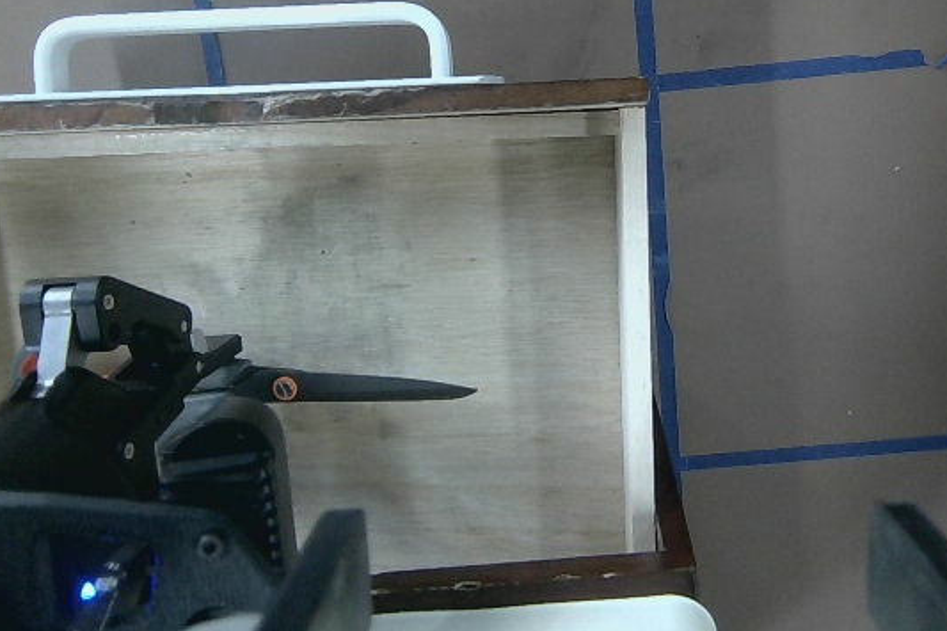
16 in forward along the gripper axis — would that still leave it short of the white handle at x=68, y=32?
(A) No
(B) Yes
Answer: A
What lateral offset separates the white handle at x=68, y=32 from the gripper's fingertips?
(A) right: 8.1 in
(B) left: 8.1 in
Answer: B
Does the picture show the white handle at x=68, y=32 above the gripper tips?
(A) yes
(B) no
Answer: A
